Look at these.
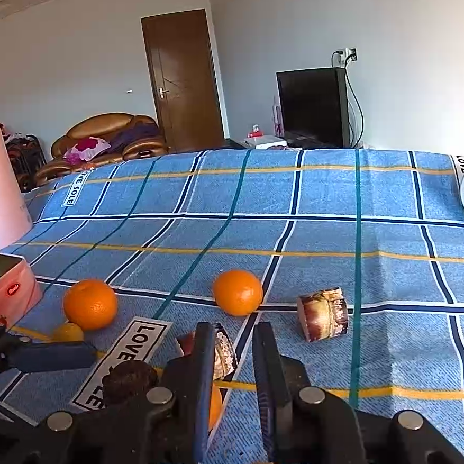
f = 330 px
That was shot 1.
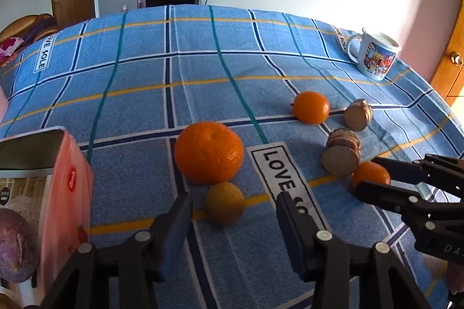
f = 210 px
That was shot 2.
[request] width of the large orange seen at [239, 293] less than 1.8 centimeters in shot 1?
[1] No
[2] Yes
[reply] [1]
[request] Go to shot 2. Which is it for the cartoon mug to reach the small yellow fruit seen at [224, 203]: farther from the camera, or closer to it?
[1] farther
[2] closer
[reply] [2]
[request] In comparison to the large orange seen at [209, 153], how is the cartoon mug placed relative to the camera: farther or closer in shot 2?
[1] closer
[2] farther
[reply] [2]
